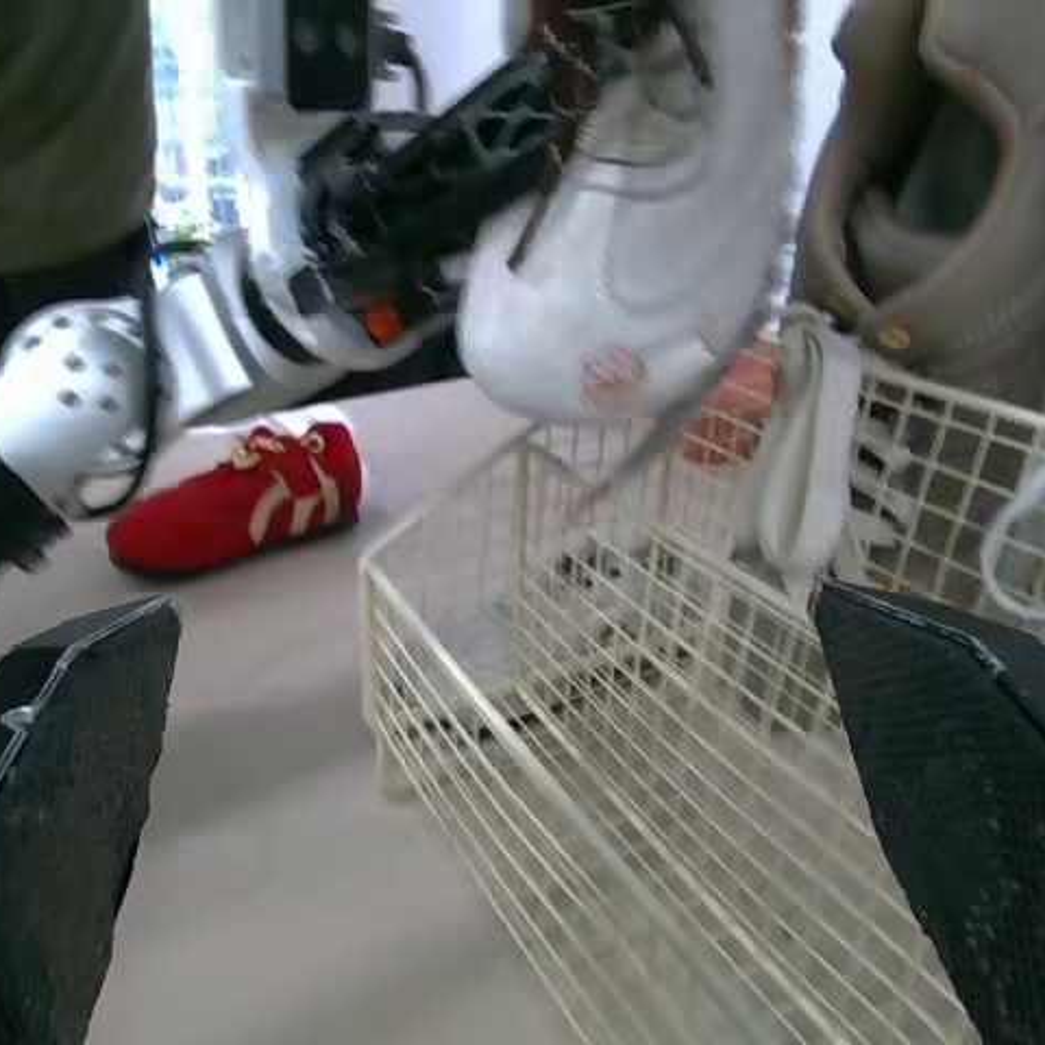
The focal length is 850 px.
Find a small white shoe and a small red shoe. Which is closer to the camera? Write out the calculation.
Small white shoe: pixel (636, 292), depth: about 17.4 cm
Small red shoe: pixel (284, 488), depth: about 48.6 cm
Compare the depths: 17.4 < 48.6
Closer to the camera: small white shoe
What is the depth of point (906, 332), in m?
0.224
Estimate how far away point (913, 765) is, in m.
0.080
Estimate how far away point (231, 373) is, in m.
0.274
